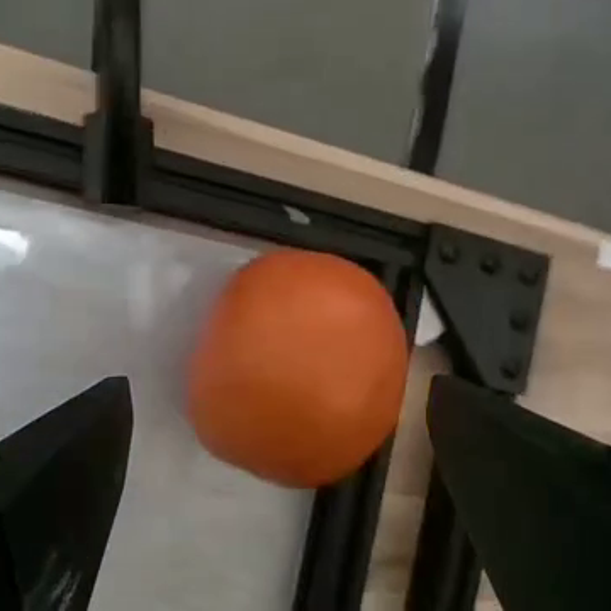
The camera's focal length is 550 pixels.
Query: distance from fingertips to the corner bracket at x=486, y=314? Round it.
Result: Around 6 in
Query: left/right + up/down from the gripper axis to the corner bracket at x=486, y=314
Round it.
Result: Right by 4 in, down by 1 in
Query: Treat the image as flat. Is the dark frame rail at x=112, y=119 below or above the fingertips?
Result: Above
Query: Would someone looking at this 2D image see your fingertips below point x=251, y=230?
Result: Yes
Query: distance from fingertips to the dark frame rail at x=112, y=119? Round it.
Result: Around 5 in
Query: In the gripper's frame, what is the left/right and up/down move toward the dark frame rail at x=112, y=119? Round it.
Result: Left by 2 in, up by 2 in
